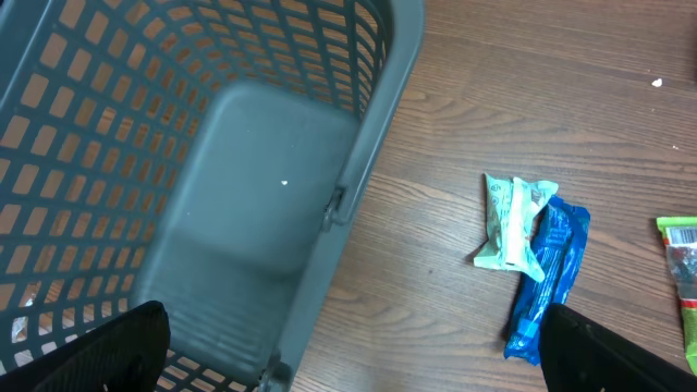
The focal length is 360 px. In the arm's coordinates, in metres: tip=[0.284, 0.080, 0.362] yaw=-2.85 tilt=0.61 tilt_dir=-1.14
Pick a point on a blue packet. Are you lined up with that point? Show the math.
Blue packet: pixel (550, 277)
Spot straight below the gripper: (377, 264)
Gap right in the picture ≈ 0.200 m
Gap up in the picture ≈ -0.012 m
Picture right, in the arm's axes = (cos(yaw), sin(yaw)) = (cos(-2.85), sin(-2.85)) = (-0.958, -0.287)
Picture up, in the arm's axes = (-sin(yaw), cos(yaw)) = (0.287, -0.958)
Move = gap right * picture right + gap up * picture up = 0.200 * (-0.958, -0.287) + (-0.012) * (0.287, -0.958) = (-0.195, -0.046) m
Target = tip + move = (0.284, 0.080) + (-0.195, -0.046) = (0.089, 0.034) m
Length of the move = sqrt((-0.195)^2 + (-0.046)^2) = 0.200 m
Lined up (within 0.02 m)? 0.200 >= 0.02, so no
